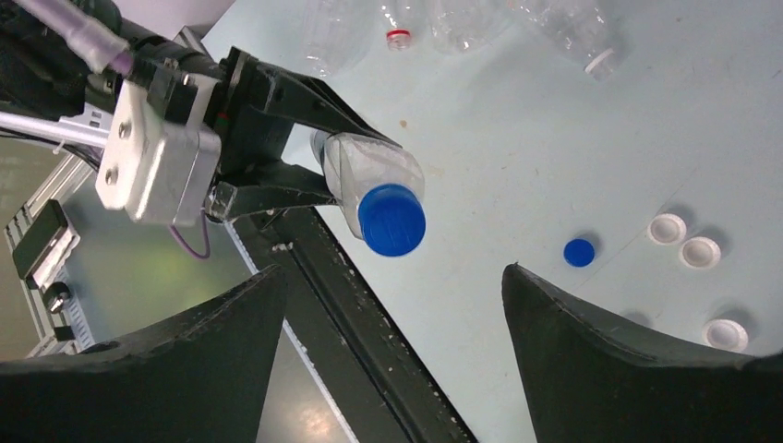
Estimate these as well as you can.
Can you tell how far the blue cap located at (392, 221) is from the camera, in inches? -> 6.9 inches
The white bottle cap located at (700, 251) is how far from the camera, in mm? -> 380 millimeters
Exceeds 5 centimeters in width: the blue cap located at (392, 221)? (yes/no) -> No
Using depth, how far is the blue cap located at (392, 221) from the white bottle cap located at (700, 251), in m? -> 0.360 meters
